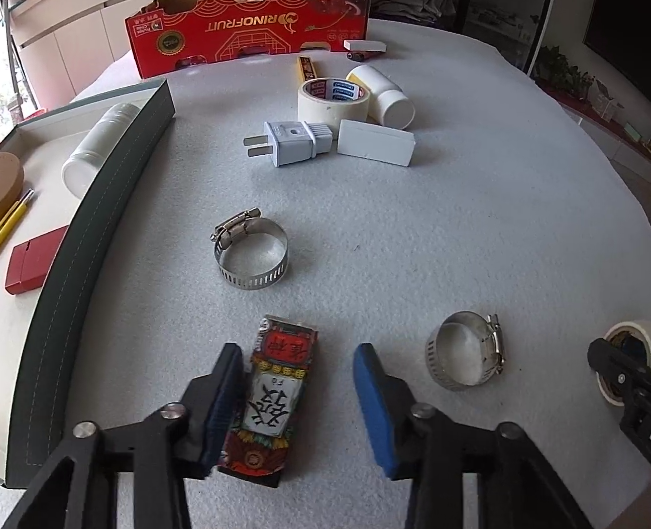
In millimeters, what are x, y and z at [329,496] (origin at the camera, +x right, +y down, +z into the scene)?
(4, 89, 95)

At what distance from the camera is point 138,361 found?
0.116 metres

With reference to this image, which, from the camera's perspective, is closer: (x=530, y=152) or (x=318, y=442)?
(x=318, y=442)

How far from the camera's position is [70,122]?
199mm

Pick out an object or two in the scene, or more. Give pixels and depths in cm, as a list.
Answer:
- patterned card box (272, 397): 10.2 cm
- green-walled tray (104, 213): 13.8 cm
- grey felt table (405, 233): 16.7 cm
- plug adapter (290, 143): 17.9 cm
- red carton (249, 30): 27.9 cm

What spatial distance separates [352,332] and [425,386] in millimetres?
41

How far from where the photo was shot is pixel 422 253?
0.528 ft

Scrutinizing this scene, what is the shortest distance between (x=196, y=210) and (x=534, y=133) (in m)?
0.356

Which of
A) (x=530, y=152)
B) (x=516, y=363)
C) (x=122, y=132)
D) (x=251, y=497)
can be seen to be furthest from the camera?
(x=530, y=152)

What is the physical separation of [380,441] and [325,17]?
0.408m

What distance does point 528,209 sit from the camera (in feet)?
0.636

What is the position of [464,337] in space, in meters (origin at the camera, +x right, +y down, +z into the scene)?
(0.068, 0.035, 0.137)

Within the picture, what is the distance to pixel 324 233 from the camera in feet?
0.534

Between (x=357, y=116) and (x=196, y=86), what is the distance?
18.5 centimetres

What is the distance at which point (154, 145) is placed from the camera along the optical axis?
7.70 inches

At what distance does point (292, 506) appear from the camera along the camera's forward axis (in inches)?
3.58

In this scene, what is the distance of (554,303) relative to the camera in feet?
0.497

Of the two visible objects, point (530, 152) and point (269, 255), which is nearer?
point (269, 255)
